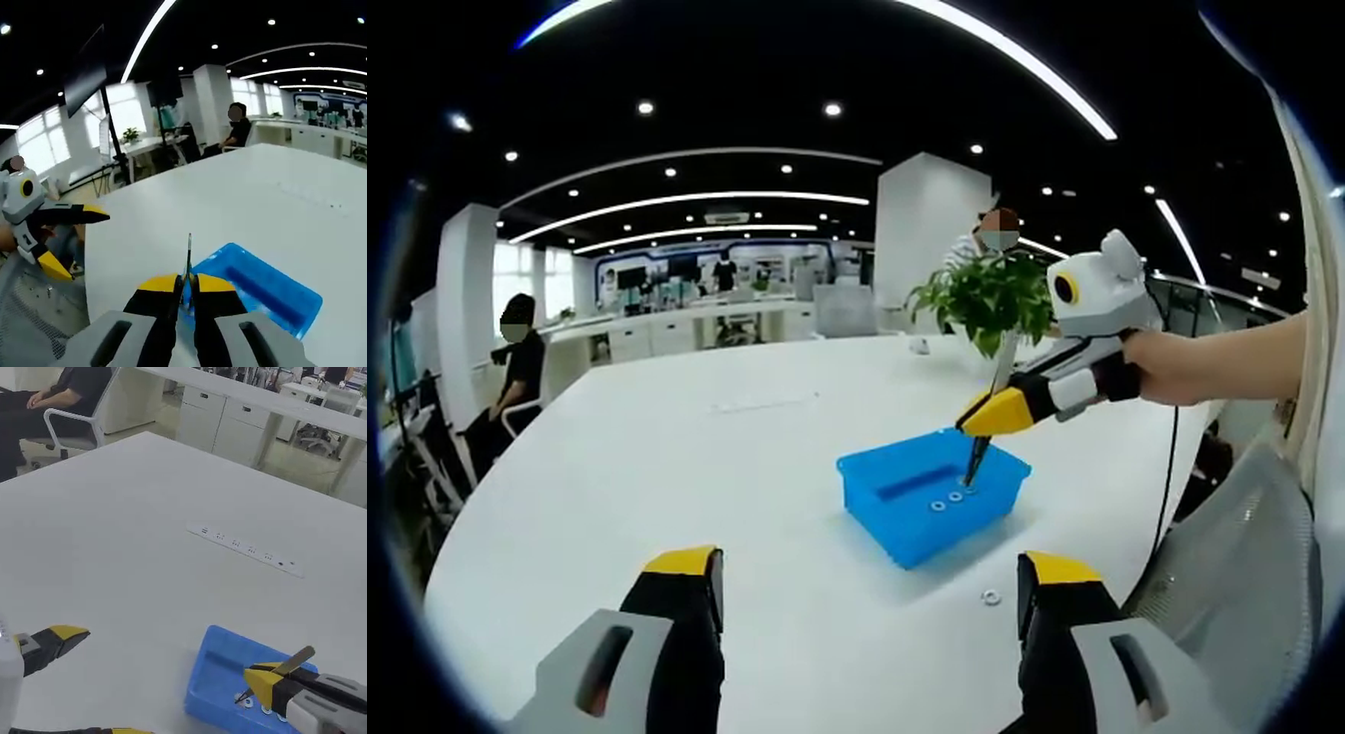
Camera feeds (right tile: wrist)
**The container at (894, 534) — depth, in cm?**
23.9 cm

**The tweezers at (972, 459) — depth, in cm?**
23.2 cm

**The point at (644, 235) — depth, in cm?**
411.4 cm

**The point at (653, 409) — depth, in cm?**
51.8 cm

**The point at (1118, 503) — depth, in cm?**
31.1 cm

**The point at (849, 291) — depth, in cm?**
236.4 cm

